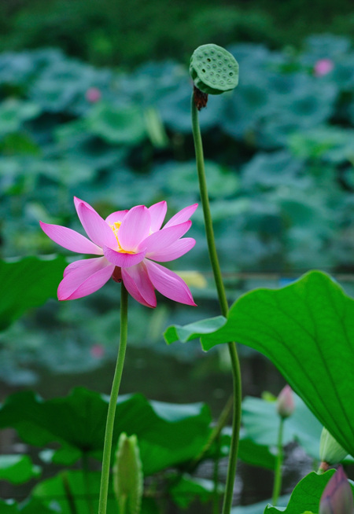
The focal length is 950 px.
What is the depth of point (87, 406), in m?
2.099
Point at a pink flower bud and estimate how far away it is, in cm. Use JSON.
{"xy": [285, 402], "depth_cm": 201.9}
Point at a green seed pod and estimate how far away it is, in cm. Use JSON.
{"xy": [213, 69], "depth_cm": 146.1}
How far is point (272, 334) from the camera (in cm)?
151.5
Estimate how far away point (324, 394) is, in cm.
152.5
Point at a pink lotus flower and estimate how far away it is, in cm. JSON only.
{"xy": [126, 252], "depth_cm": 136.9}
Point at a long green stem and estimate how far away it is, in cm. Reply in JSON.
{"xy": [278, 466], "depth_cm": 200.4}
